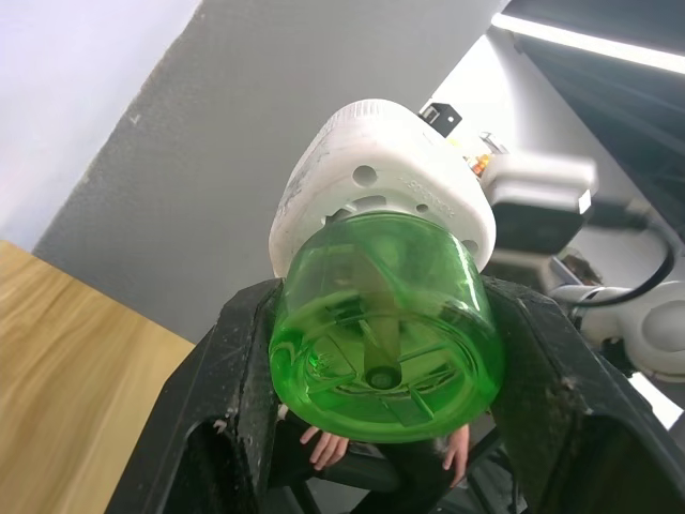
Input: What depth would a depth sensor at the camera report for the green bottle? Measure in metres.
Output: 0.077 m
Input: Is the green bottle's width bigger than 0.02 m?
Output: yes
